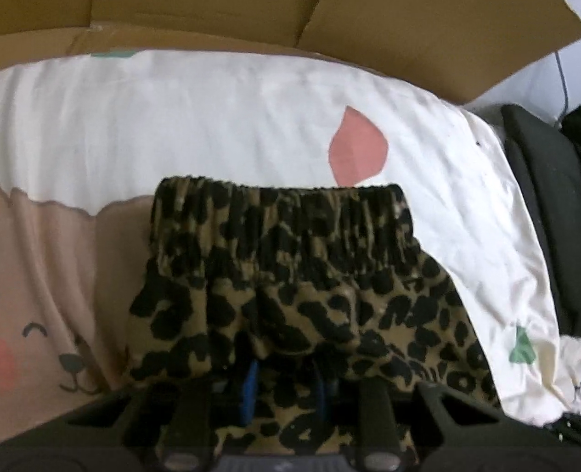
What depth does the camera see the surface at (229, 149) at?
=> 0.212 metres
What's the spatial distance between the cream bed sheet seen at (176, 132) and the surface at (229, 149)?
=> 0.038 metres
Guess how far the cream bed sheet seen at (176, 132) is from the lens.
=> 0.209 metres
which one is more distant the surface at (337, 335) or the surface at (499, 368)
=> the surface at (499, 368)
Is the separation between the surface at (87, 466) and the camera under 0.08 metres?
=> yes
